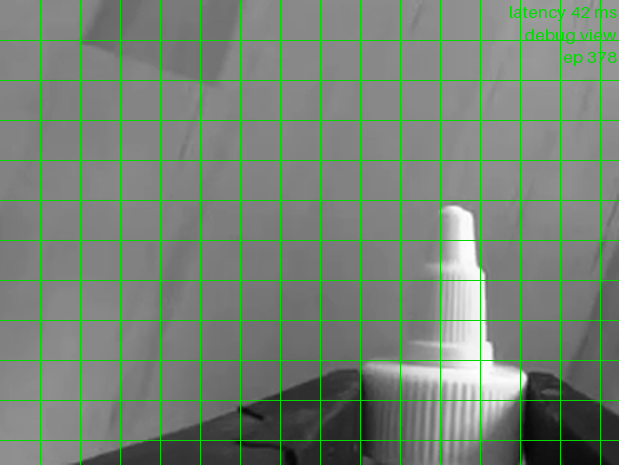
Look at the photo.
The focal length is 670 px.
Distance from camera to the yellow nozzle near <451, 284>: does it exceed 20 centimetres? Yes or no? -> no
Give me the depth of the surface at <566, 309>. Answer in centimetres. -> 11.6 centimetres
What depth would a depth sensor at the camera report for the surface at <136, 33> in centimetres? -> 14.5 centimetres
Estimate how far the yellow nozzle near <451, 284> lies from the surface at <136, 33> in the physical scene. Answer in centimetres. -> 8.7 centimetres
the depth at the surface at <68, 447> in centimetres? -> 14.1 centimetres
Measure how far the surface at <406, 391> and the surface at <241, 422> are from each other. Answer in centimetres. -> 2.5 centimetres
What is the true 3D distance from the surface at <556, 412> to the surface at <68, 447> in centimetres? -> 10.2 centimetres
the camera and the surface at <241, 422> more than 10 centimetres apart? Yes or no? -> no
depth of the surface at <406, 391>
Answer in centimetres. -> 9.4 centimetres
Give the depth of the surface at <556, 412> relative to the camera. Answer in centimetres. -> 8.4 centimetres
